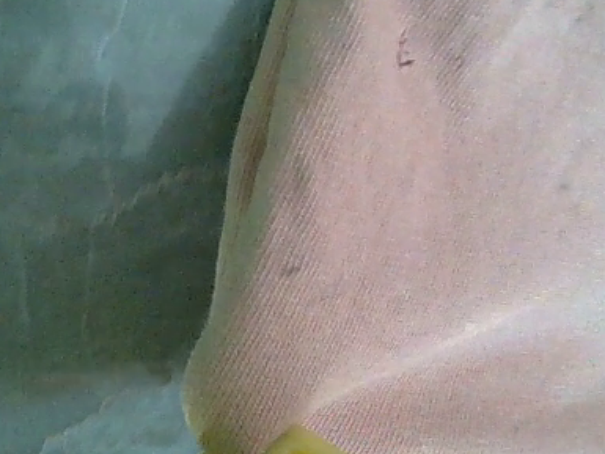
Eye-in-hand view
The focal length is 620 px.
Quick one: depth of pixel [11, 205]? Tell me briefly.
8.4cm or so.
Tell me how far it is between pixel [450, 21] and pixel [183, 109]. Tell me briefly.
~4.9cm
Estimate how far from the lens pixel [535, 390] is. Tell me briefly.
I'd say 15.1cm.
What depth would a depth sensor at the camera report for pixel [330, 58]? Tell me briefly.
9.5cm.
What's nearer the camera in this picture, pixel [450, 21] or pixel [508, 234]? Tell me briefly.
Should be pixel [450, 21].
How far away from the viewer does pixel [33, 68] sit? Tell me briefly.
Roughly 7.9cm.
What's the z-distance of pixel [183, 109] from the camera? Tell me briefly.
The camera is 9.2cm from pixel [183, 109].
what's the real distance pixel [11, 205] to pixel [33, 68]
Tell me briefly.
Close to 2.0cm.
